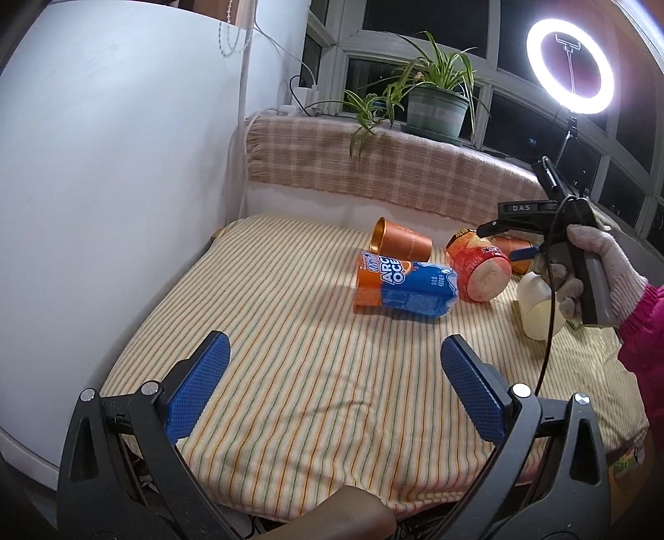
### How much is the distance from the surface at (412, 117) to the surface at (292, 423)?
around 56.0 centimeters

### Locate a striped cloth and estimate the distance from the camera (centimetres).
(291, 374), 21.7 centimeters

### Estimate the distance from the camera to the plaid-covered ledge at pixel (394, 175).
around 42.2 centimeters

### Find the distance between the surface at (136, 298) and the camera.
around 27.4 centimeters

